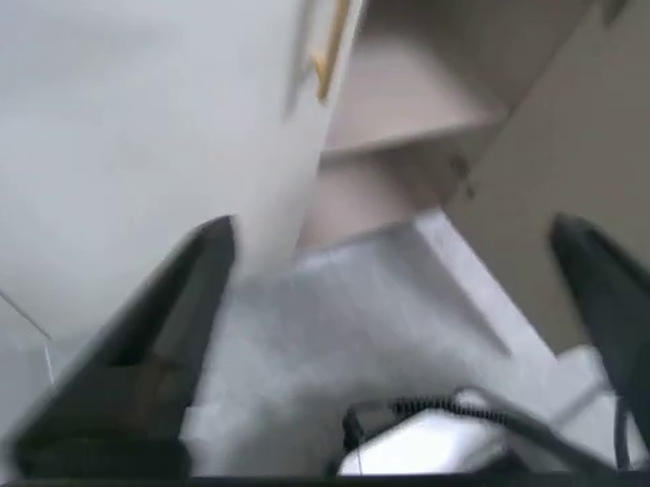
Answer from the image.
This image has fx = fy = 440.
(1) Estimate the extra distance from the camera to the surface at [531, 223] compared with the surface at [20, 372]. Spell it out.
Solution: one hundred forty-three millimetres
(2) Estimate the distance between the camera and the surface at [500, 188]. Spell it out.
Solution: eight hundred sixteen millimetres
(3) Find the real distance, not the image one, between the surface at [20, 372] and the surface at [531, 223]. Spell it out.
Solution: eight hundred forty-nine millimetres
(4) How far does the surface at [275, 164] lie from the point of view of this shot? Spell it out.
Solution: five hundred fifty millimetres
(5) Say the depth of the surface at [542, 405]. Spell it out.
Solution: nine hundred seventy-eight millimetres
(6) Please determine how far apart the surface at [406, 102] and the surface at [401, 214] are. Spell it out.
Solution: two hundred ninety-eight millimetres
